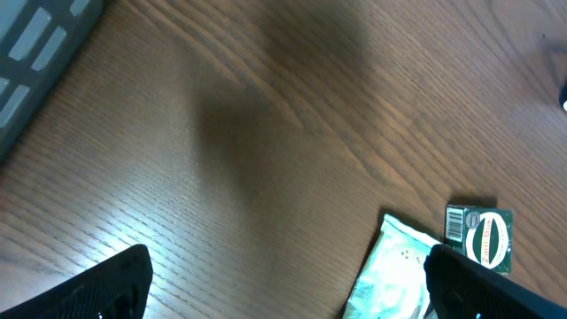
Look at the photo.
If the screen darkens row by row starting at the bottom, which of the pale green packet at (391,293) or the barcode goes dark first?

the pale green packet

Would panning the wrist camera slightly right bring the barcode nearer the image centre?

yes

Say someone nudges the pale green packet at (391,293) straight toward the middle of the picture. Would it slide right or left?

left

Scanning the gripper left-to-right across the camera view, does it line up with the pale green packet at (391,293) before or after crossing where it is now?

after

